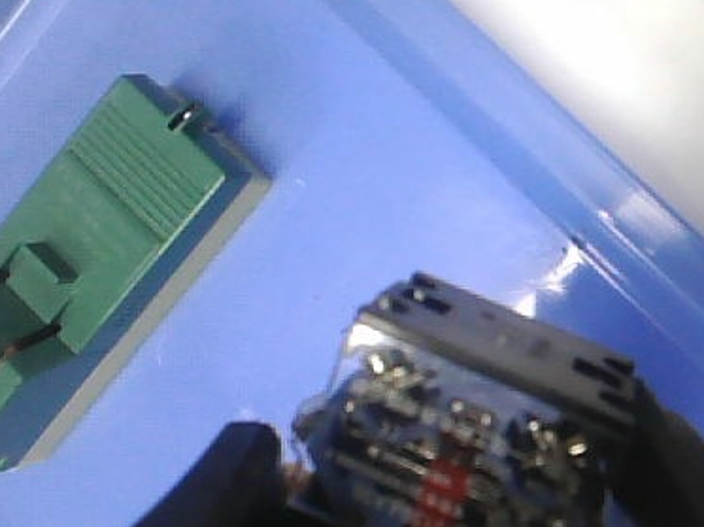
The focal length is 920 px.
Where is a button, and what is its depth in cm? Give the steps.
Pixel: (453, 459)
Edge pixels: (328, 382), (605, 498)
Size in the image = sqrt((605 - 328)**2 + (498 - 382)**2) = 300 px
Physical size ~ 3.6 cm
Depth = focal length * physical size / size in the image = 920 * 3.6 / 300 = 11.0 cm
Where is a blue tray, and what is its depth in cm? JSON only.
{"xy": [408, 136], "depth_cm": 26.6}
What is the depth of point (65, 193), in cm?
25.8
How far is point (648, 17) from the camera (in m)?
0.252
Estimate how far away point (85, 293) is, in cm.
25.7
